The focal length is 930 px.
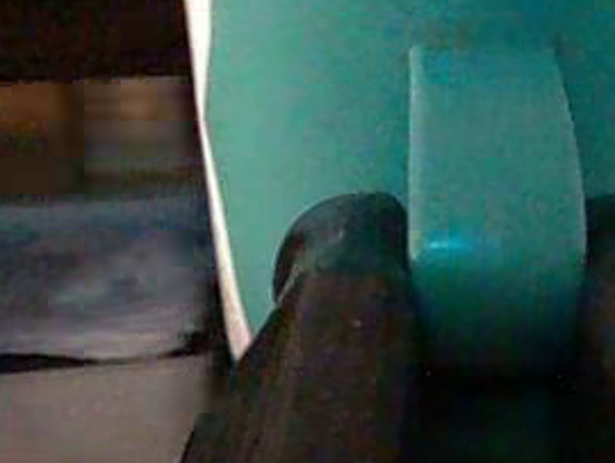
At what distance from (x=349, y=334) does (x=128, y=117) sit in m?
1.14

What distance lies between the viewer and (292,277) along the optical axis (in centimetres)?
8.1

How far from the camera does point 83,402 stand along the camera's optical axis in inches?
41.17

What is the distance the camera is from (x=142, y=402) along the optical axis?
3.455ft

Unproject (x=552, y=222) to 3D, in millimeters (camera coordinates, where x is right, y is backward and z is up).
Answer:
(20, -75, 1)

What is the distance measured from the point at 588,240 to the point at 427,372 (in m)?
0.02

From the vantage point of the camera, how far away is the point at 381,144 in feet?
0.34

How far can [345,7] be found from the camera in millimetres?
96

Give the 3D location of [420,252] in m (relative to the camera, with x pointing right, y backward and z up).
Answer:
(0.009, -0.075, -0.002)

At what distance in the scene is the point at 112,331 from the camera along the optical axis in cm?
100.2

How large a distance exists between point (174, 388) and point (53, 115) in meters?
0.37

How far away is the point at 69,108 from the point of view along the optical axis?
1136 millimetres

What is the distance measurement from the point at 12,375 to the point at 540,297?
3.311ft

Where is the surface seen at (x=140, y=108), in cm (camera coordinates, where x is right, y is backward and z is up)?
(-20.8, -116.8, 15.6)

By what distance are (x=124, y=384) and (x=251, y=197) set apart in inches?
37.19

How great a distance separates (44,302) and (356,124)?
38.77 inches

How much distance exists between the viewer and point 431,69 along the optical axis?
9.0cm

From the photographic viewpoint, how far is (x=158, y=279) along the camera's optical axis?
3.519ft
